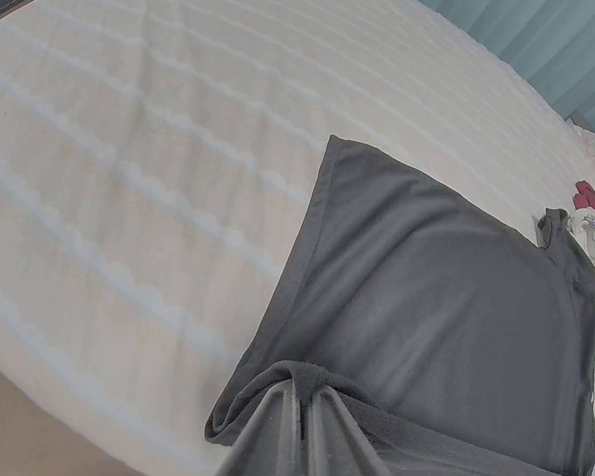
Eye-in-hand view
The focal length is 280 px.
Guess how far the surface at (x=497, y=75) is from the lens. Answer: 72.9 centimeters
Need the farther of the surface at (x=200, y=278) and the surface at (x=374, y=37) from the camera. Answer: The surface at (x=374, y=37)
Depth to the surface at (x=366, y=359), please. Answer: 21.5 centimeters
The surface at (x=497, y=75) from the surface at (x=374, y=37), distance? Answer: 56.3 centimeters
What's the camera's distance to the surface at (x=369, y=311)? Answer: 23.5 centimeters
